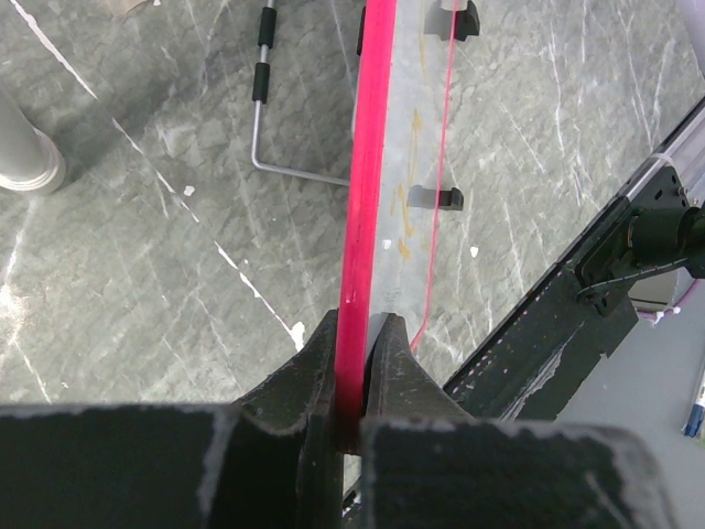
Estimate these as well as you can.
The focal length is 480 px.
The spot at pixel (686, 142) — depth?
Around 55.7 cm
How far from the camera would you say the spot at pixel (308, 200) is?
Around 36.2 cm
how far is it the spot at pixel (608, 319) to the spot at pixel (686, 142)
Around 25.4 cm
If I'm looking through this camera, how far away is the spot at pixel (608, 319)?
Around 50.1 cm
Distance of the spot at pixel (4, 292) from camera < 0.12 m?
No
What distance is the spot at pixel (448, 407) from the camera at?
Around 7.7 cm
